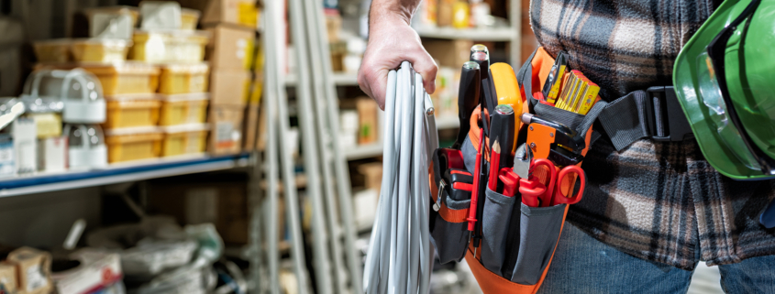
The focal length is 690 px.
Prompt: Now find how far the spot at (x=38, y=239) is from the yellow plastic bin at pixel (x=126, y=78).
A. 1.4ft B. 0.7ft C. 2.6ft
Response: C

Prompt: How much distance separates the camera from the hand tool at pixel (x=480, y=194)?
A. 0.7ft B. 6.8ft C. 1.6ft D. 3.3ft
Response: D

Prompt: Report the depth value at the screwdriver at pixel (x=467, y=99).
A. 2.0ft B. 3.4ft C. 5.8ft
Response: B

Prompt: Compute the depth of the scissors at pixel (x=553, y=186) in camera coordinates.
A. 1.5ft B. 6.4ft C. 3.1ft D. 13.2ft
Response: C

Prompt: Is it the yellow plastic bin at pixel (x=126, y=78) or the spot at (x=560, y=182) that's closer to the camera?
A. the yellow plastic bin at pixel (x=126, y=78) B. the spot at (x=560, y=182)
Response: B

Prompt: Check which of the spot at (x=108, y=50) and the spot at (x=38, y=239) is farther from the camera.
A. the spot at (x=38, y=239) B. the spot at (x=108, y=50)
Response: A

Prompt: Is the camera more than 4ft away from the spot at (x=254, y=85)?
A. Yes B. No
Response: A

